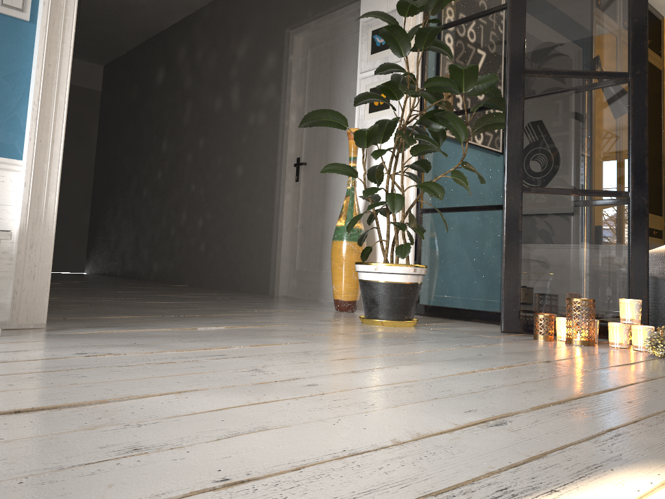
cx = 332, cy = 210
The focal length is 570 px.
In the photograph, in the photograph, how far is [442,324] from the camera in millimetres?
2963

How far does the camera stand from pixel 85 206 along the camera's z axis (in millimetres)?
8124

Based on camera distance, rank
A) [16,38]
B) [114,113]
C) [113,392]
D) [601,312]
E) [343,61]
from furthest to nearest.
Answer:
1. [114,113]
2. [343,61]
3. [601,312]
4. [16,38]
5. [113,392]

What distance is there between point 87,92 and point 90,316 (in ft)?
21.6

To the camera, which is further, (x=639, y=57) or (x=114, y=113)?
(x=114, y=113)

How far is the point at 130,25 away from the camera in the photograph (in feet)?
22.5

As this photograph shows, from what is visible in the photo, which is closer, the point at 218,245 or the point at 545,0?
the point at 545,0

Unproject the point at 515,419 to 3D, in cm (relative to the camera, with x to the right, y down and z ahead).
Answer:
(34, 39, 107)

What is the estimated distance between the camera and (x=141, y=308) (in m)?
2.95

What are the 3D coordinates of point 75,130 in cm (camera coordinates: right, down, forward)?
(-361, -111, 806)

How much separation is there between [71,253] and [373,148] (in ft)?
19.2

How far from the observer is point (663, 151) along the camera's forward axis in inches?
196

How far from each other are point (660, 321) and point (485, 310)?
2.86 feet

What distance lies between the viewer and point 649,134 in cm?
478

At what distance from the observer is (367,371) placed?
1.48 metres

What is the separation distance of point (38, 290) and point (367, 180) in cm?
213

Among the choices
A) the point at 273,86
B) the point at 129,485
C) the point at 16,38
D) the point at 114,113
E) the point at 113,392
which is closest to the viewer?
the point at 129,485

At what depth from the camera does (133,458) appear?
29.8 inches

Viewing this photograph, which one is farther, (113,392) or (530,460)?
(113,392)

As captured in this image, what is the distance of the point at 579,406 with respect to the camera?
3.96 feet

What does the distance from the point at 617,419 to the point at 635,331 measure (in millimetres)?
1268

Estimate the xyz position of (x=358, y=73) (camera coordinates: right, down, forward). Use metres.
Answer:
(0.18, -0.93, 3.89)

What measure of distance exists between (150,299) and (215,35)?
10.9 ft
